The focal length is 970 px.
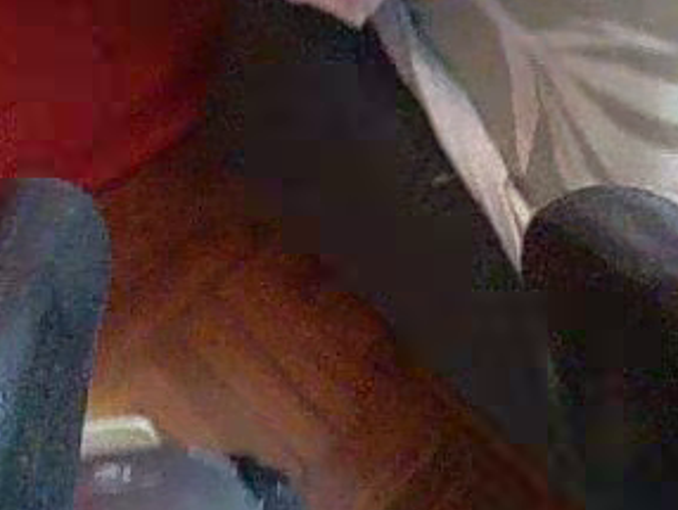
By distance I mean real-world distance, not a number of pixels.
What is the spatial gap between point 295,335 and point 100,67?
0.232 m

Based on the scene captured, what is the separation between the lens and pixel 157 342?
2.005ft

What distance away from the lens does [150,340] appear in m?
0.610

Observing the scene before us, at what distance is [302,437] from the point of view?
0.619 m

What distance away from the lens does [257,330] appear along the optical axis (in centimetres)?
62.9

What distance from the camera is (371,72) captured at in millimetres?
435

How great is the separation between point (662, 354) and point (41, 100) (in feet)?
1.469

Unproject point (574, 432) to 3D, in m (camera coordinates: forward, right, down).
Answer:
(0.098, 0.023, 0.017)

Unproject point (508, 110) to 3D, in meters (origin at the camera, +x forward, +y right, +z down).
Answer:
(0.383, 0.065, -0.057)

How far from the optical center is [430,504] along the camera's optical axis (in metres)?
0.631

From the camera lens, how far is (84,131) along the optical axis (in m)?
0.540

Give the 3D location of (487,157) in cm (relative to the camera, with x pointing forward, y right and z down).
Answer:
(41.0, 6.0, -4.1)

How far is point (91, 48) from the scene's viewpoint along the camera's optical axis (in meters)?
0.465

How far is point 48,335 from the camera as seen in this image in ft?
0.240
